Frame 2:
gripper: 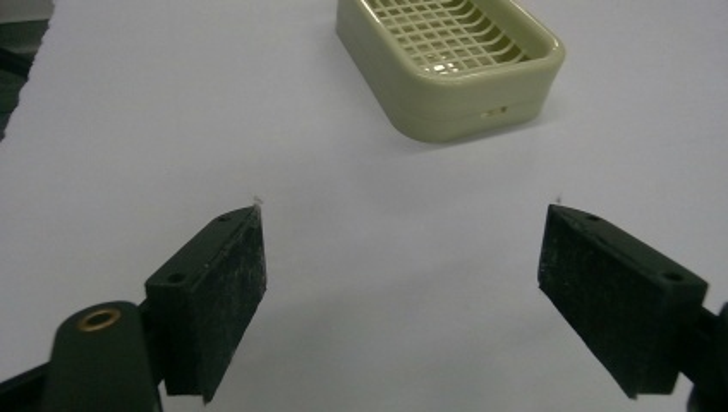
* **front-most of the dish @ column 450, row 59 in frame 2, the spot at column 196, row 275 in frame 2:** spot at column 196, row 275 in frame 2
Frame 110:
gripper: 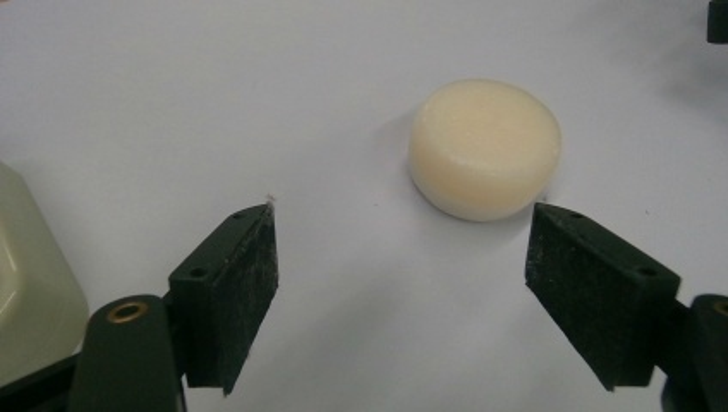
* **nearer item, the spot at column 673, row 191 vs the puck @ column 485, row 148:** puck @ column 485, row 148
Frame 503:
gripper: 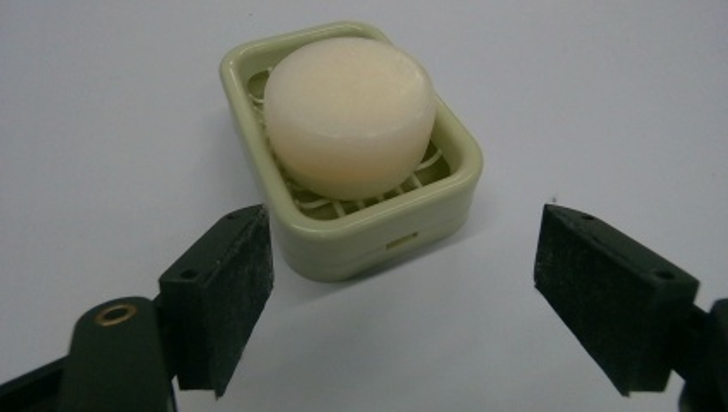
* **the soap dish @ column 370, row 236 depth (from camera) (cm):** 13.3
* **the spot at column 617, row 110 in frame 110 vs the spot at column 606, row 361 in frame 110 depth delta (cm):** 14.5
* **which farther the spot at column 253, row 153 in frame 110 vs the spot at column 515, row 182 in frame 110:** spot at column 253, row 153 in frame 110
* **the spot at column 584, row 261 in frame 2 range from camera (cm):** 8.0
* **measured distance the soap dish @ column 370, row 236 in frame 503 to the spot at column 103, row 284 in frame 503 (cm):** 10.9
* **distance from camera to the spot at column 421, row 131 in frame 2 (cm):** 17.6
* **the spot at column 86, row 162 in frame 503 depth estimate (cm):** 18.2
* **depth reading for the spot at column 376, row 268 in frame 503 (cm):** 15.3
